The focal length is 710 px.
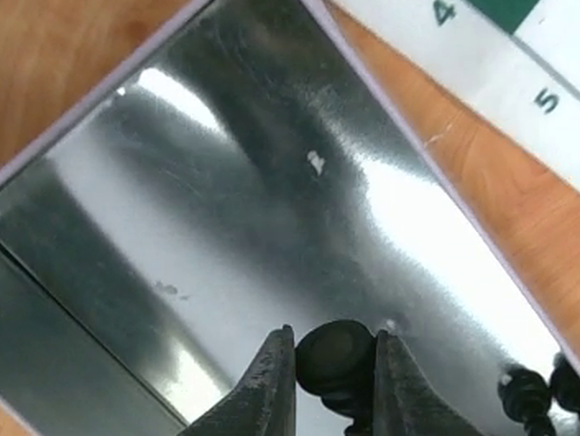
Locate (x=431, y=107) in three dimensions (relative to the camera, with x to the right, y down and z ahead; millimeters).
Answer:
(39, -30, 193)

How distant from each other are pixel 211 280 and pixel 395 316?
5.6 centimetres

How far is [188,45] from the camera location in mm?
189

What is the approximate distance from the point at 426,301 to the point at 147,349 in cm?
8.6

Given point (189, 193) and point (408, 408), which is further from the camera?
point (189, 193)

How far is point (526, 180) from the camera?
0.20m

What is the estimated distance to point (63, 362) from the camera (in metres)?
0.20

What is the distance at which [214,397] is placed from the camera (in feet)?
0.73

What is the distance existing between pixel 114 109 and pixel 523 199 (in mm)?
116

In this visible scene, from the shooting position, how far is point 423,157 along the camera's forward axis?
0.19m

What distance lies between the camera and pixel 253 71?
0.19 meters

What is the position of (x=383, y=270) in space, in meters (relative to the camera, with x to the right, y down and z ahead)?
(0.028, 0.016, 0.207)

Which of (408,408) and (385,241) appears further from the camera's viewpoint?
(385,241)

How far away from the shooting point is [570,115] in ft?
0.62

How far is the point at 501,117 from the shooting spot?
0.19 meters

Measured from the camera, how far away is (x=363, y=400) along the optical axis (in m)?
0.14

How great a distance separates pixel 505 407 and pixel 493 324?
0.096 feet

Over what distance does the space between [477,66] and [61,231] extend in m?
0.12

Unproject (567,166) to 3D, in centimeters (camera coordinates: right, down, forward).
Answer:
(7.8, -1.4, 19.4)

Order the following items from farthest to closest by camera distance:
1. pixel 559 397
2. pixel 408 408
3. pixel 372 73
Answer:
1. pixel 559 397
2. pixel 372 73
3. pixel 408 408

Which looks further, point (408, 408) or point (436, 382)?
point (436, 382)

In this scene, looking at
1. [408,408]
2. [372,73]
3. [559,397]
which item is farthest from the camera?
[559,397]

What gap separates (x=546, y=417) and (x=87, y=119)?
0.16 m
